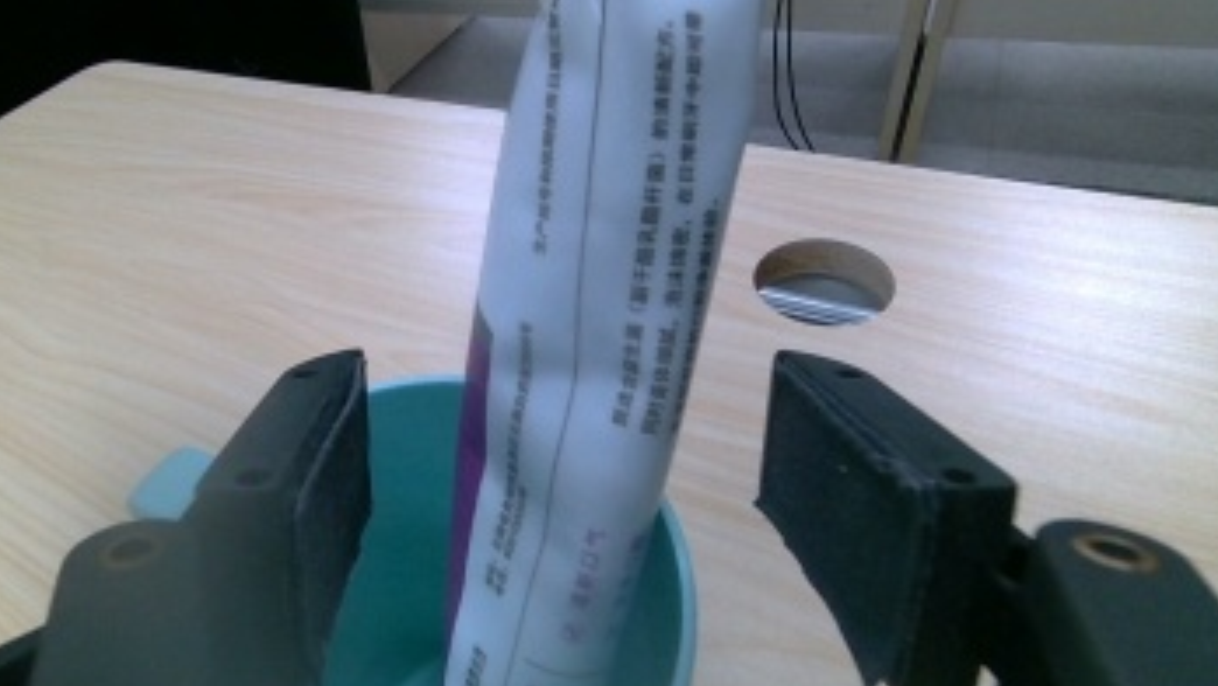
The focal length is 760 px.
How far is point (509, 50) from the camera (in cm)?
204.7
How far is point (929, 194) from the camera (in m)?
0.316
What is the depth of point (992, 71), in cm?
157.7
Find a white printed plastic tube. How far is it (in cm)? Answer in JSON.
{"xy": [631, 106], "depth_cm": 7.0}
